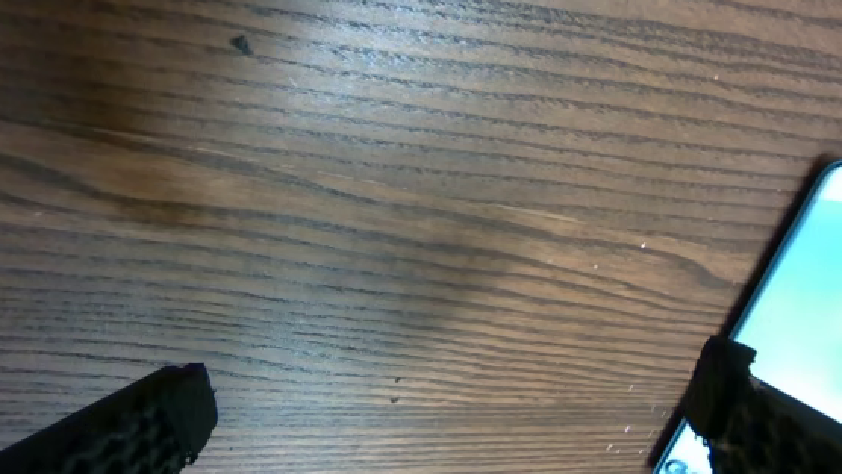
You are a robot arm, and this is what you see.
- The phone sits on which side of the fingers, left or right? Tell me briefly.
- Right for the phone.
- if the hand moves 17 cm straight ahead, does it still fall short of the phone
(Y/N)
- N
